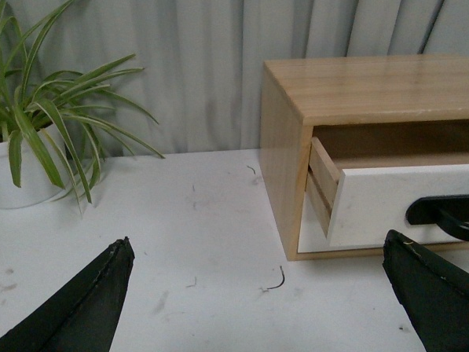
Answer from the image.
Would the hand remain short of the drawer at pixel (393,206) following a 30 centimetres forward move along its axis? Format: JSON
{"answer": false}

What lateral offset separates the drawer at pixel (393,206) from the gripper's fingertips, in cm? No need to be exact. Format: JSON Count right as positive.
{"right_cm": 14}

